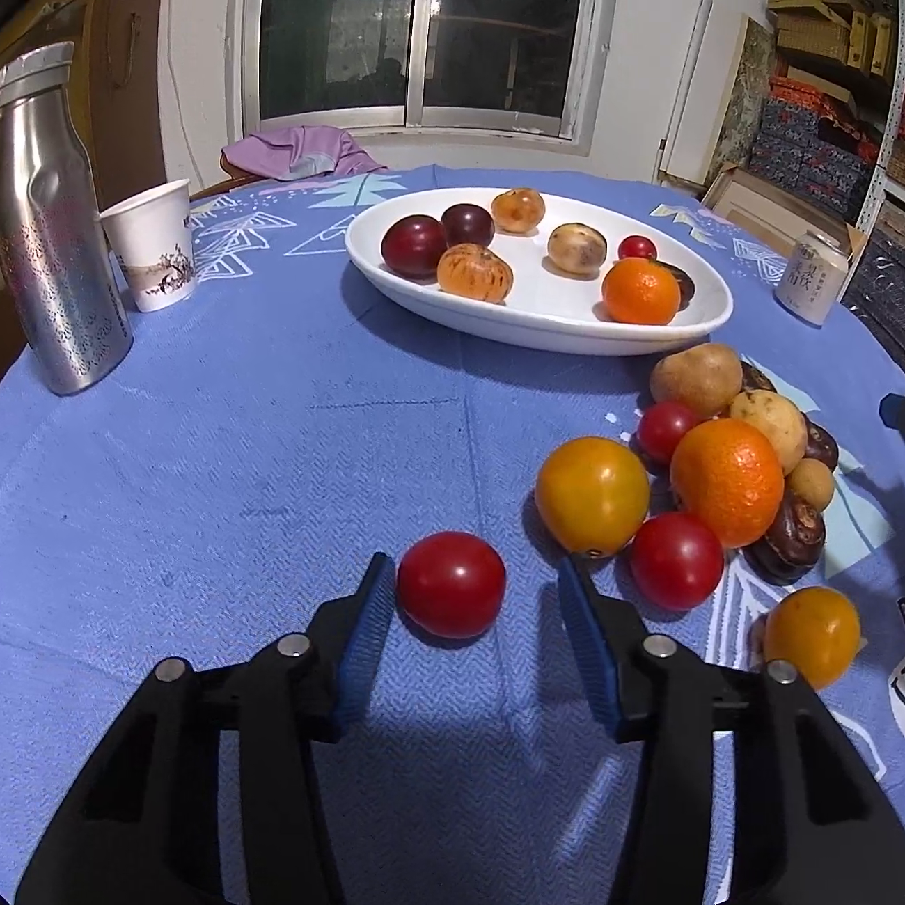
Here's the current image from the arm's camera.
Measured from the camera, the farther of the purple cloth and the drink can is the purple cloth.
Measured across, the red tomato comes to 2.9 centimetres.
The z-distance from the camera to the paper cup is 19.5 centimetres.
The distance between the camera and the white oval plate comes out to 17.0 centimetres.
